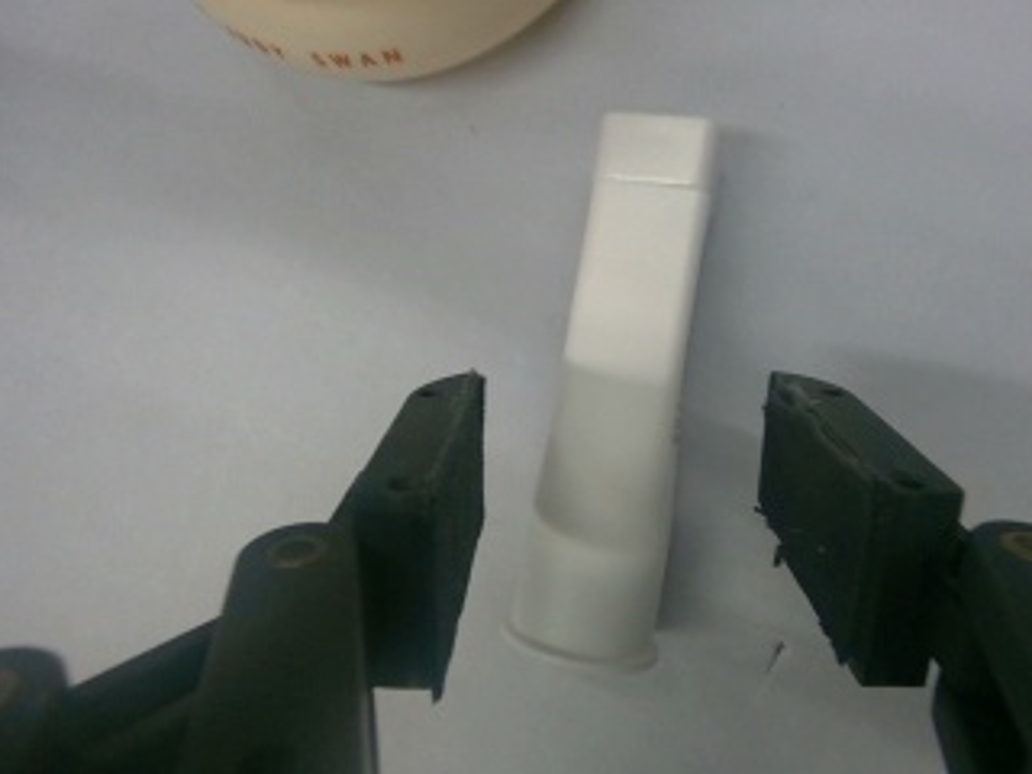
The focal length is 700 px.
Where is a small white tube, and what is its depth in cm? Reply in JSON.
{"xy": [630, 324], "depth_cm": 11.2}
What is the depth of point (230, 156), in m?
0.16
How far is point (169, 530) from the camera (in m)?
0.16
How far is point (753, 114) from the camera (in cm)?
12.7
